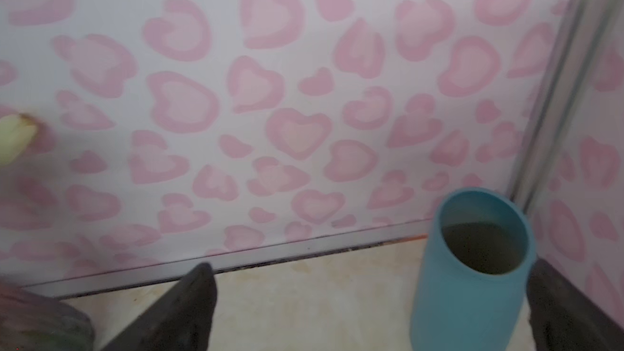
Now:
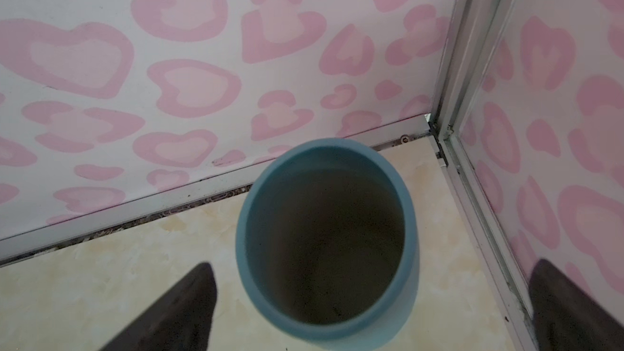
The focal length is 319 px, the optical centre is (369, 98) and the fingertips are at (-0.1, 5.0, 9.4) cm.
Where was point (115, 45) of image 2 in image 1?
[323, 127]
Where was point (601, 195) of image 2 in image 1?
out of view
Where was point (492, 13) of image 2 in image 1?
[556, 132]
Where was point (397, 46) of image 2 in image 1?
[484, 148]
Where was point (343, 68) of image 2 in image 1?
[444, 160]
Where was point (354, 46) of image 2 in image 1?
[456, 145]
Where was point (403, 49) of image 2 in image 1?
[488, 151]
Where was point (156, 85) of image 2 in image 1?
[330, 155]
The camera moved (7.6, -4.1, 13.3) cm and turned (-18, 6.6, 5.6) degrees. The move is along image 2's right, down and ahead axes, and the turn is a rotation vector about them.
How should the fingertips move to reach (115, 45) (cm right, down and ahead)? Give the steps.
In image 1: (323, 127)
Lens distortion: small
Without the rotation = (323, 127) rotated by (18, -6.6, -5.6) degrees = (281, 32)
Parallax in x = 281 - 115 = 166 px
Pixels from centre = 281 - 369 = -88 px
Depth = (focal length * move right - pixels from centre * move ahead) / parallax = (319 * 7.6 - (-88) * 13.3) / 166 = (2424.4 - (-1170.4)) / 166 = 3594.8 / 166 = 21.7 cm
Right of the camera: about -17.4 cm
Down from the camera: about -3.4 cm
From the fingertips = (right, down, depth) - fingertips = (-17.4, -3.4, 21.7) - (-0.1, 5.0, 9.4) = (-17.3, -8.4, 12.3) cm
Between the fingers? no
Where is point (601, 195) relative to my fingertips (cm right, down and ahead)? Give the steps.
In image 1: out of view, so can't triangulate
Estimated depth: about 22.3 cm
Right of the camera: about 16.3 cm
Down from the camera: about 6.4 cm
From the fingertips = (right, down, depth) - fingertips = (16.3, 6.4, 22.3) - (-0.1, 5.0, 9.4) = (16.4, 1.4, 12.9) cm
Between the fingers? no
